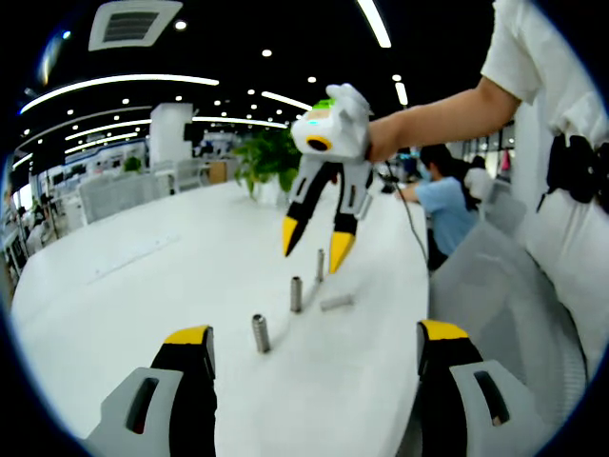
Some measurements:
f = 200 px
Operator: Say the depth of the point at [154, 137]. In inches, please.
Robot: 138.9 in.
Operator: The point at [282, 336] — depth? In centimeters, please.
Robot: 22.9 cm.
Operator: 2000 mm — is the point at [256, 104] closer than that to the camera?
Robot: No.
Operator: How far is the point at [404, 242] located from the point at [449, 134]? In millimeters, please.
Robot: 349 mm.
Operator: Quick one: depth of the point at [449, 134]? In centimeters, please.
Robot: 21.0 cm.
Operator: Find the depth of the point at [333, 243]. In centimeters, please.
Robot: 22.3 cm.
